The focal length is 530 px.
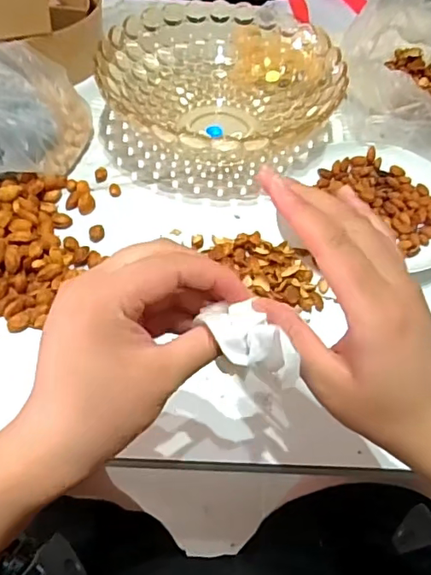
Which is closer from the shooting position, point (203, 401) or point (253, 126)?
point (203, 401)

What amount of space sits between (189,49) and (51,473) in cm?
62.3

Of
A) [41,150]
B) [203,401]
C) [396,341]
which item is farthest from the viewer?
[41,150]

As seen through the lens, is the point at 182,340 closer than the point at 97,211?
Yes

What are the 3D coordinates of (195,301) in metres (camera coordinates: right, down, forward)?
(-0.012, 0.008, 0.302)

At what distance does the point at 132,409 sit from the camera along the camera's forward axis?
26.0 cm

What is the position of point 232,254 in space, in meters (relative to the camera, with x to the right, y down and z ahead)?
(0.018, -0.033, 0.544)

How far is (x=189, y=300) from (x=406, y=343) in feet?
0.39

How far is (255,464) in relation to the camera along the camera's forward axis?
1.388 feet

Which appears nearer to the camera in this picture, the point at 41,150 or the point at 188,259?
the point at 188,259

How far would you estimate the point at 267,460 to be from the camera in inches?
16.65

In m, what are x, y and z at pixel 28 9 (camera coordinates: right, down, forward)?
(-0.220, -0.326, 0.667)

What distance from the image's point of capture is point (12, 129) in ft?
1.86

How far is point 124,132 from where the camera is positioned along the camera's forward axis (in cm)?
69.3

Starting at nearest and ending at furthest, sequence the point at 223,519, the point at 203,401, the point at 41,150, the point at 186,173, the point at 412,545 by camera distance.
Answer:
the point at 412,545, the point at 203,401, the point at 41,150, the point at 186,173, the point at 223,519

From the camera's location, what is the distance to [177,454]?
0.43 meters

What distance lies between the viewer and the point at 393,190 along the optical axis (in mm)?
611

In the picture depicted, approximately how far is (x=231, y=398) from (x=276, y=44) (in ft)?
1.60

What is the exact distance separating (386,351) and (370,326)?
1.4 centimetres

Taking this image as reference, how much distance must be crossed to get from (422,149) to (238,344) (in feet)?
1.57

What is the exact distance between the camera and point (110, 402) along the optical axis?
255 millimetres

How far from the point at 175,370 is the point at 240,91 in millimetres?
533

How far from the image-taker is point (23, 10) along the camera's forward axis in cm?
66.6
